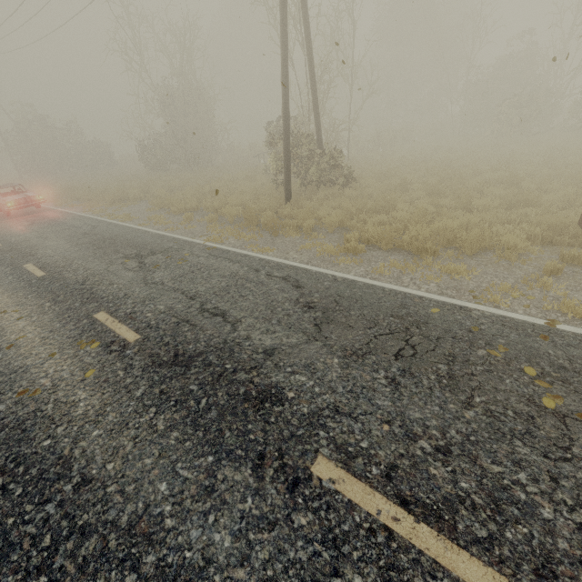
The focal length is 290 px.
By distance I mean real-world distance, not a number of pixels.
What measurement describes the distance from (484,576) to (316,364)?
2.33 meters

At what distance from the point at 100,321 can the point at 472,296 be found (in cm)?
670

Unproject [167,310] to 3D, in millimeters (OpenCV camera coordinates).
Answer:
(-2296, 364, 5422)

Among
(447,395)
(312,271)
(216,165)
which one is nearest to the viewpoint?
(447,395)

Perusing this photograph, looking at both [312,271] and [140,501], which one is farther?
[312,271]

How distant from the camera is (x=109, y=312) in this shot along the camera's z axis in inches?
219

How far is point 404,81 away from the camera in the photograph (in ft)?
102

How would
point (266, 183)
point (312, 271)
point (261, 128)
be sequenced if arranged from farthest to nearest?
point (261, 128)
point (266, 183)
point (312, 271)

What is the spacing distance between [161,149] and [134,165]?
10415mm

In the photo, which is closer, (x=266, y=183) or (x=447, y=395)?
(x=447, y=395)

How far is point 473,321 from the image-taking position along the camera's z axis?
4398 mm

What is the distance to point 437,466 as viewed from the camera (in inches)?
103

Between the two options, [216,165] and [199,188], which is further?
[216,165]

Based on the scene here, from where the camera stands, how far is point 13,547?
2.46 meters

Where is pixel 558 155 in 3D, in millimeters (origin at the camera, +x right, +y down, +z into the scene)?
(12834, -6471, 13945)

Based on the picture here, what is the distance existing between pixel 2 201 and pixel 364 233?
1782 cm

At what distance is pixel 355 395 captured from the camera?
11.1ft

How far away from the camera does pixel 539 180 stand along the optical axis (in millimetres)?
10508

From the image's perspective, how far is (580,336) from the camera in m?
3.93

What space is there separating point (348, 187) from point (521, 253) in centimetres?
767

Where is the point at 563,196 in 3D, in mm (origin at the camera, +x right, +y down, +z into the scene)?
(8153, -2817, 8711)

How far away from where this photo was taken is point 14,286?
7125mm
